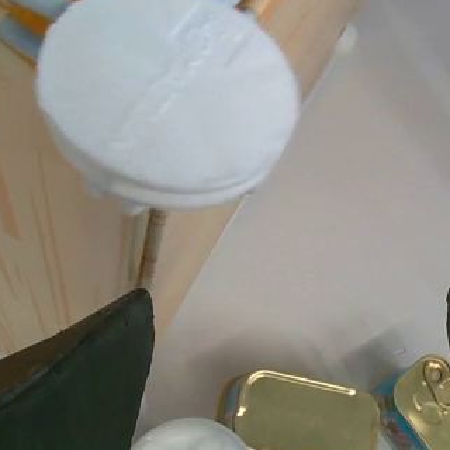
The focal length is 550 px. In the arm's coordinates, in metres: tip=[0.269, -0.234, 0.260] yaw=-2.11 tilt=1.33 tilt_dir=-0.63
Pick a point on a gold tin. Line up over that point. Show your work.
Gold tin: pixel (303, 421)
Going straight down, the gripper lands at: (176, 417)
Error right in the picture ~ 0.071 m
Error up in the picture ~ -0.005 m
Picture right, in the arm's axes = (cos(yaw), sin(yaw)) = (cos(-2.11), sin(-2.11)) = (-0.513, -0.858)
Picture up, in the arm's axes = (-sin(yaw), cos(yaw)) = (0.858, -0.513)
Move = error right * picture right + error up * picture up = 0.071 * (-0.513, -0.858) + (-0.005) * (0.858, -0.513) = (-0.041, -0.058) m
Goal = tip + move = (0.269, -0.234) + (-0.041, -0.058) = (0.228, -0.292) m
Distance to move = sqrt((-0.041)**2 + (-0.058)**2) = 0.071 m
Already lined up (within 0.02 m)? 0.071 >= 0.02, so no
